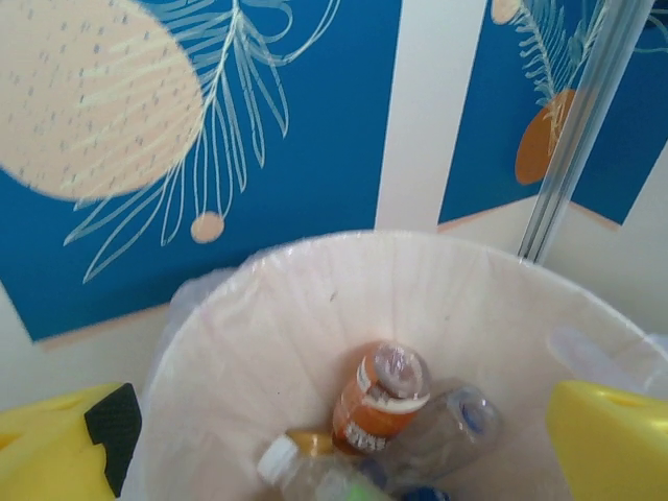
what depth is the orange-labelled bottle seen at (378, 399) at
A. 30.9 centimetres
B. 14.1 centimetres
A. 30.9 centimetres
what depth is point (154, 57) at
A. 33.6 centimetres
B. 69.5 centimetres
A. 33.6 centimetres
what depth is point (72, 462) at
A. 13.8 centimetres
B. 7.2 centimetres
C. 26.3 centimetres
B. 7.2 centimetres
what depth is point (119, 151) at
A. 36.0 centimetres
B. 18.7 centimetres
A. 36.0 centimetres
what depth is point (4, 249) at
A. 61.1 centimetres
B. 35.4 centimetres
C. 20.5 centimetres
B. 35.4 centimetres
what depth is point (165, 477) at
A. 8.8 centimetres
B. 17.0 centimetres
B. 17.0 centimetres
